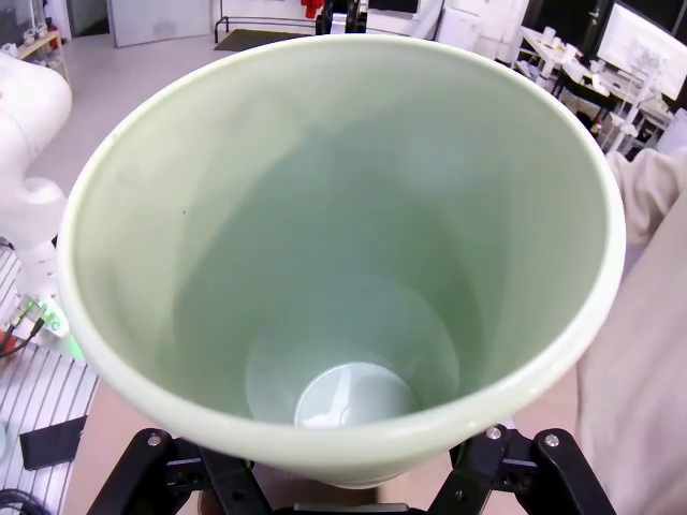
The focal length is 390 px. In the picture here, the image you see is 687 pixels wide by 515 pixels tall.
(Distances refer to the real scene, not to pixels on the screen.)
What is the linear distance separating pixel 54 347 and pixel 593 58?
328.6 centimetres

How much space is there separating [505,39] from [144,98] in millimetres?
3084

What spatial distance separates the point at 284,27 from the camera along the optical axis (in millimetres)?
3238

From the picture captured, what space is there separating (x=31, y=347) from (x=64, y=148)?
82.22 inches

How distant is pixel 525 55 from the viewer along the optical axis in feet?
8.040

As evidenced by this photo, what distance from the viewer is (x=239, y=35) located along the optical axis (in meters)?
3.228

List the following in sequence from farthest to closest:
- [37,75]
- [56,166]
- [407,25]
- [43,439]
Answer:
1. [407,25]
2. [56,166]
3. [43,439]
4. [37,75]

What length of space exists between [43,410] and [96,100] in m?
2.772

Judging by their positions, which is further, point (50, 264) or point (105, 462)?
point (50, 264)

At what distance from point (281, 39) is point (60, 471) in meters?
3.739

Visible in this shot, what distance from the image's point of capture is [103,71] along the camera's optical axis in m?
2.650

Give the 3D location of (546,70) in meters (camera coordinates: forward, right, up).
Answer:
(2.074, 1.325, 1.296)

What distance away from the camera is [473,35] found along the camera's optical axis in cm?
287.2

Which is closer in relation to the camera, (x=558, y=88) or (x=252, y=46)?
(x=558, y=88)

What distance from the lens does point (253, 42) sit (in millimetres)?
3132

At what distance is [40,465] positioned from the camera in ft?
1.290

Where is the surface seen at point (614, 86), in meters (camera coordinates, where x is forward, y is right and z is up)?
(2.009, 1.863, 1.255)

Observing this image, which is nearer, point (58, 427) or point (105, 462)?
point (105, 462)

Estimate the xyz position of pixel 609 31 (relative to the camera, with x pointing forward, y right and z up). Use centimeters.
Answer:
(174.0, 170.3, 152.3)

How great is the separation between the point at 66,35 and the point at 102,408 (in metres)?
4.988

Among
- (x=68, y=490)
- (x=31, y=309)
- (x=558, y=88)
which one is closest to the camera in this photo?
(x=68, y=490)

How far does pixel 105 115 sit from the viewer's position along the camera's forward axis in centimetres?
219.3

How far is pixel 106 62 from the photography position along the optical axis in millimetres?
2756
